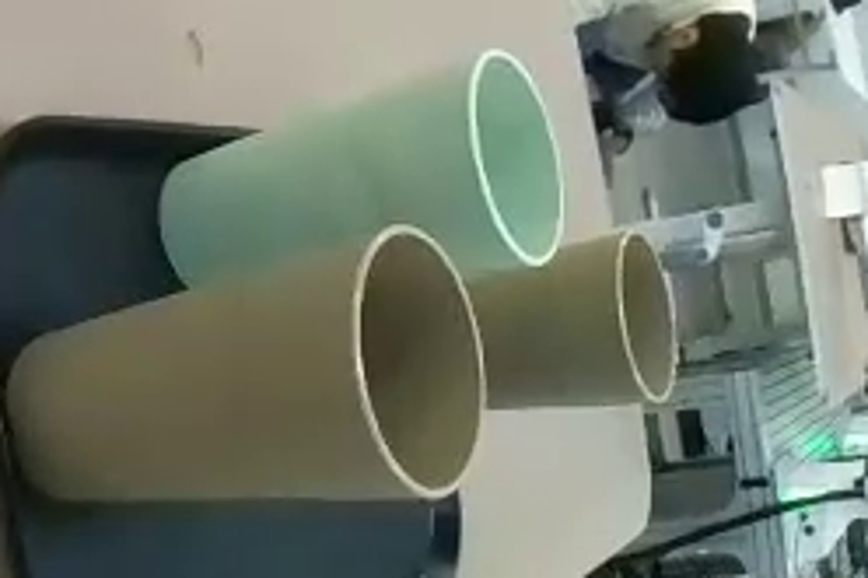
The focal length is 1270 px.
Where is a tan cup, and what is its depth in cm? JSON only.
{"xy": [327, 373], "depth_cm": 36.8}
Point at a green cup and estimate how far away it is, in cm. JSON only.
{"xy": [449, 159], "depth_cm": 45.6}
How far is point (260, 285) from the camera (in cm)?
39.7
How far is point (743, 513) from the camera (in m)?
2.31
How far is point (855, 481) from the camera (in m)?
2.16
